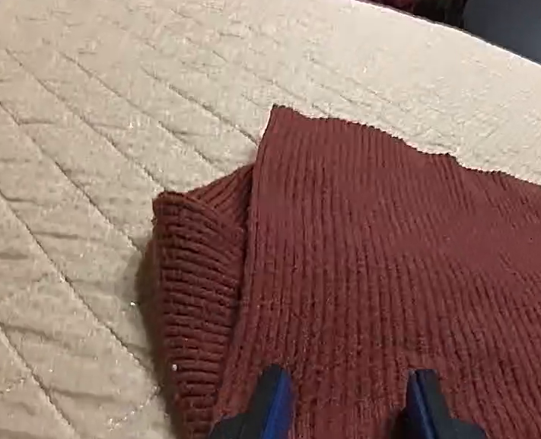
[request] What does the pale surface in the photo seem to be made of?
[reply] It seems to be made of quilted fabric.
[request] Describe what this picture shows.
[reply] A folded reddish-brown ribbed cloth lies on a cream quilted surface, with the dark tips of a gripper at the bottom edge.
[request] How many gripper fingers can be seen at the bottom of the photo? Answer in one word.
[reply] Two
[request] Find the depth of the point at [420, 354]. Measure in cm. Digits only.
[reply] 13.2
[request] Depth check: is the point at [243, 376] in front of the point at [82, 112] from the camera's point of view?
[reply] Yes.
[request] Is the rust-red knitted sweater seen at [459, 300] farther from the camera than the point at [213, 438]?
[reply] Yes.
